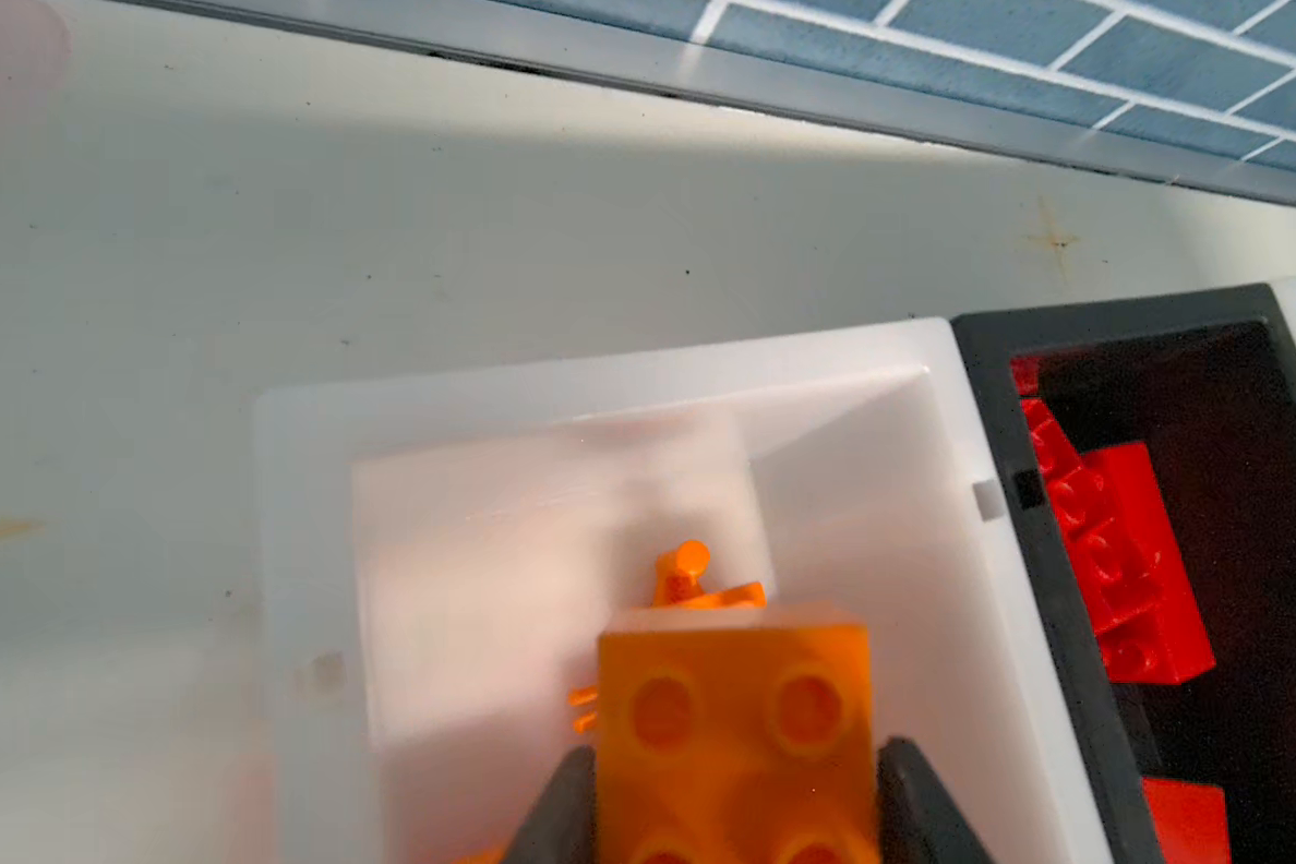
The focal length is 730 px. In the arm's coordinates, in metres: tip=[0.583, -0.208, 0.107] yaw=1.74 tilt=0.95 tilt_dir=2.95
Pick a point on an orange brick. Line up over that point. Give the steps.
Orange brick: at (736, 783)
Spot straight below the gripper: (739, 752)
Gap right in the picture ≈ -0.007 m
Gap up in the picture ≈ -0.001 m
Picture right, in the arm's axes = (cos(yaw), sin(yaw)) = (cos(1.74), sin(1.74)) = (-0.168, 0.986)
Picture up, in the arm's axes = (-sin(yaw), cos(yaw)) = (-0.986, -0.168)
Move = gap right × picture right + gap up × picture up = -0.007 × (-0.168, 0.986) + (-0.001) × (-0.986, -0.168) = (0.002, -0.007) m
New position = tip + move = (0.583, -0.208) + (0.002, -0.007) = (0.585, -0.215) m
Length of the move = √(0.002² + (-0.007)²) = 0.007 m
Lined up to begin with (within 0.02 m)? 0.007 < 0.02, so yes
